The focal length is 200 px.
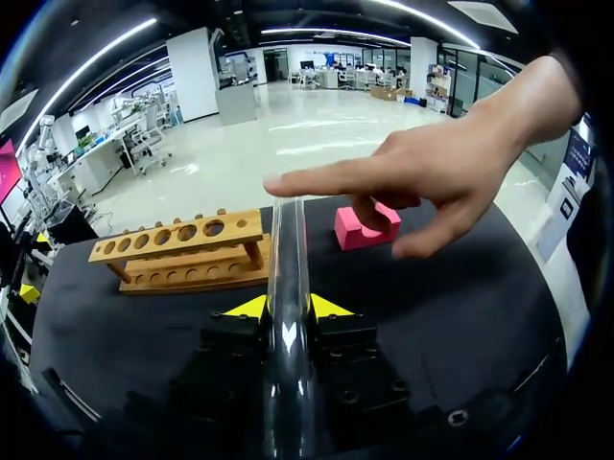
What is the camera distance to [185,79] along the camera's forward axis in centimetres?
321.2

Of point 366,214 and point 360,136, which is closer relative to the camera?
point 366,214

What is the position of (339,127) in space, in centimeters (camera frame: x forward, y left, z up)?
(283.7, -69.1, 146.8)

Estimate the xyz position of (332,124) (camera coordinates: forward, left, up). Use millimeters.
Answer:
(2959, -614, 1596)

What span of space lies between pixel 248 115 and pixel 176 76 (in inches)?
90.78

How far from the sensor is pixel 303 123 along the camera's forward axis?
3.02m

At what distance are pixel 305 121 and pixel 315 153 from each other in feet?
4.01

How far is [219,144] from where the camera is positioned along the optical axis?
2.69 meters

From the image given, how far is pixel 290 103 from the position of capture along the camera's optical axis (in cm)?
395.3

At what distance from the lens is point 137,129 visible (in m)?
2.27

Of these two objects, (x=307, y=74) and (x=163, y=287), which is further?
(x=307, y=74)

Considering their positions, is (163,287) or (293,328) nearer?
(293,328)

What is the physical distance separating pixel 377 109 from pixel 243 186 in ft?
11.69

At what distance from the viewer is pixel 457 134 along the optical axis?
0.10 metres

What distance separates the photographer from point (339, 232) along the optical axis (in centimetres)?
25.9

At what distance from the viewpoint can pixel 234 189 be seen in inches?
72.19

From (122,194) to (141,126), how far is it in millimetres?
1174

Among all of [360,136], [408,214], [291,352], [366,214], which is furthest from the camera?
[360,136]

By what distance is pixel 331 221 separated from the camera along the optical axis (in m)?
0.29

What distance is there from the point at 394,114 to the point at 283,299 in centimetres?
460.1

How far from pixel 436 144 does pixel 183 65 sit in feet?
16.96

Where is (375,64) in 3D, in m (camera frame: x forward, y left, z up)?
(4.571, -2.576, 5.027)

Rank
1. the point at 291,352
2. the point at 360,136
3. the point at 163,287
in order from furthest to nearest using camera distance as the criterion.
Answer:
the point at 360,136, the point at 163,287, the point at 291,352
